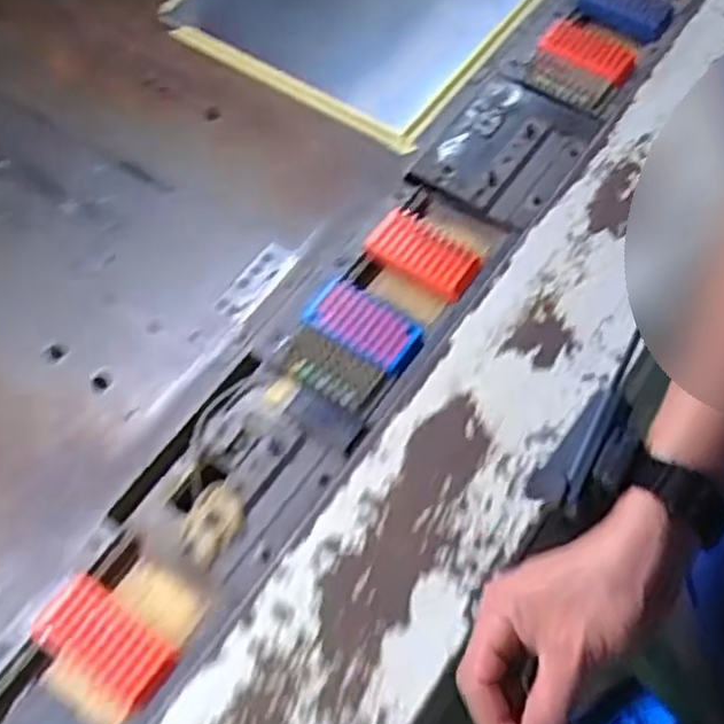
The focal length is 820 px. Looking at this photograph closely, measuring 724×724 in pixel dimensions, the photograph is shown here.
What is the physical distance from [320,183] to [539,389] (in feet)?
1.270

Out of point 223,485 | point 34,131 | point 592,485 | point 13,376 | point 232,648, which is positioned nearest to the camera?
point 592,485

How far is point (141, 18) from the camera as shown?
107.4 cm

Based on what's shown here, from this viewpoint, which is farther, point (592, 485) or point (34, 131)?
point (34, 131)

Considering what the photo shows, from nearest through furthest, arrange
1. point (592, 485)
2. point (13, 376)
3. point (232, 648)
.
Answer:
1. point (592, 485)
2. point (232, 648)
3. point (13, 376)

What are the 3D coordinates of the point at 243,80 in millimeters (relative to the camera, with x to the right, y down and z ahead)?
(-143, -343, 1010)

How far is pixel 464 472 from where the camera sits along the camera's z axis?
697 mm

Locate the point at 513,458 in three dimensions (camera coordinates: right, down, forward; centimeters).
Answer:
(13.1, 8.3, 70.1)

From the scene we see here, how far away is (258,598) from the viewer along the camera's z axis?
2.167ft

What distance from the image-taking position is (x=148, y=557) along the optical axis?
770 millimetres

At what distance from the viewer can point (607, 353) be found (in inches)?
29.41

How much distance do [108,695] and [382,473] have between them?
281 millimetres

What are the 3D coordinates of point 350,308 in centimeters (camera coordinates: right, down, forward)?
(-1.1, -5.4, 82.7)

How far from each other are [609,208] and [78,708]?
667 millimetres

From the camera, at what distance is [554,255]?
2.618 ft

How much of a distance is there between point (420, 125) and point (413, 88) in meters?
0.585

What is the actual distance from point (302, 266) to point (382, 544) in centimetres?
33.1

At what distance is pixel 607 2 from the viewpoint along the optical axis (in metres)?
1.051

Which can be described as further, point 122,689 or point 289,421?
point 289,421

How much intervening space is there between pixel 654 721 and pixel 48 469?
59.0 cm

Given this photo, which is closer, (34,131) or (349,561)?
(349,561)

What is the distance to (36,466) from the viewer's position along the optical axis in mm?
792

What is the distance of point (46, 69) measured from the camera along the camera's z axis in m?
1.058
